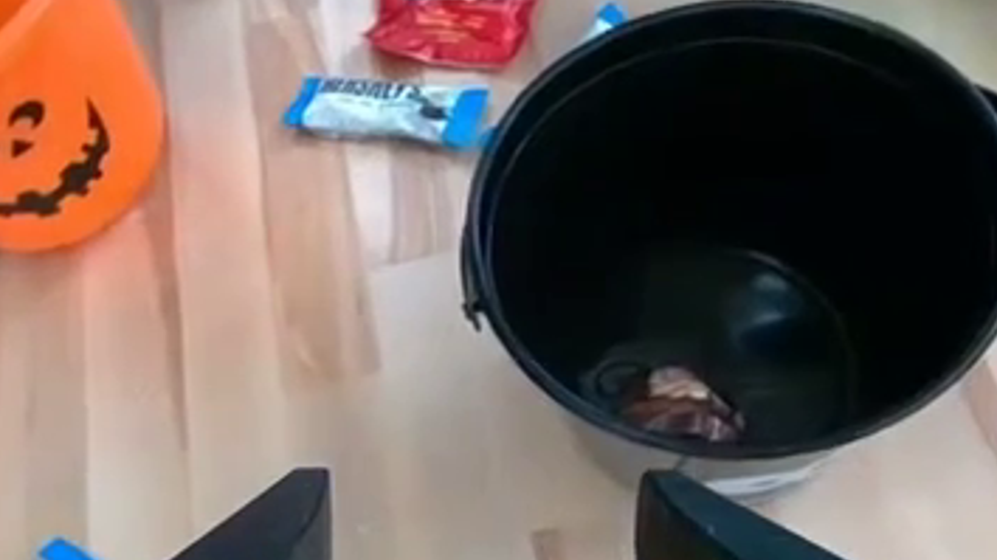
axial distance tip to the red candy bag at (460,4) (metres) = 0.381
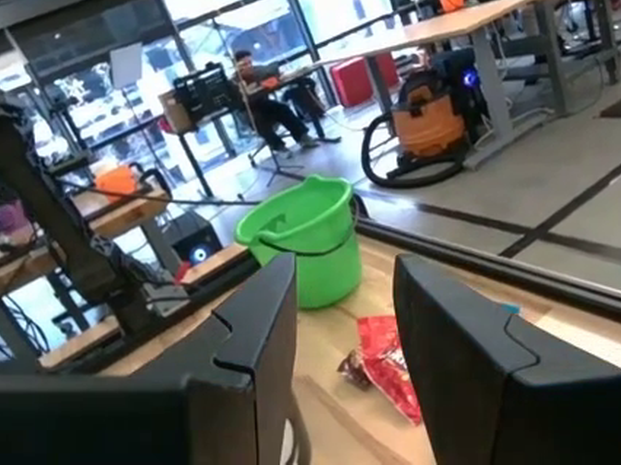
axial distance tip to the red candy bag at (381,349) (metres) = 0.301
